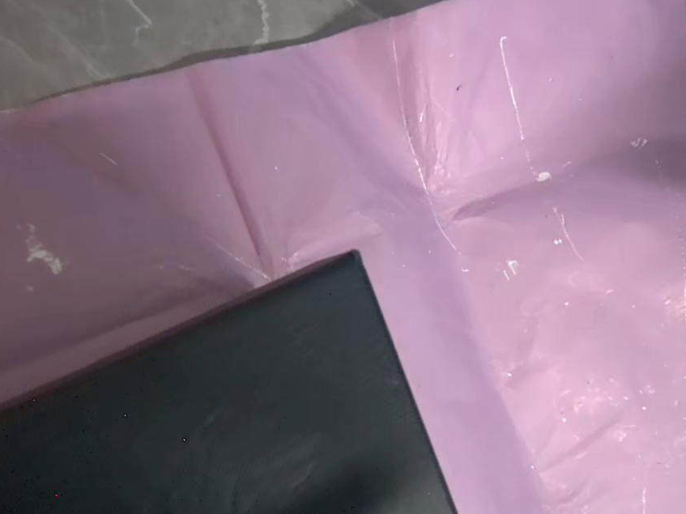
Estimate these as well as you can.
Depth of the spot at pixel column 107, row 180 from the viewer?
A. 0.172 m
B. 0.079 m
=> A.
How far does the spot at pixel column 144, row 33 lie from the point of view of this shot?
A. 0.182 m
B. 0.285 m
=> A.
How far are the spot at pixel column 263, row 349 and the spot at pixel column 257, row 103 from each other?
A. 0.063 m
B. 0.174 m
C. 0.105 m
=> C.
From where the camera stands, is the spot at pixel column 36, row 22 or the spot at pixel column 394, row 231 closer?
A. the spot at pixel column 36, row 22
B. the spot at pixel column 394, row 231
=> A.
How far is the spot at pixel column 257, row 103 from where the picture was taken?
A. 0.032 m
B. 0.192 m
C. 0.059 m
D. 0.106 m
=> B.
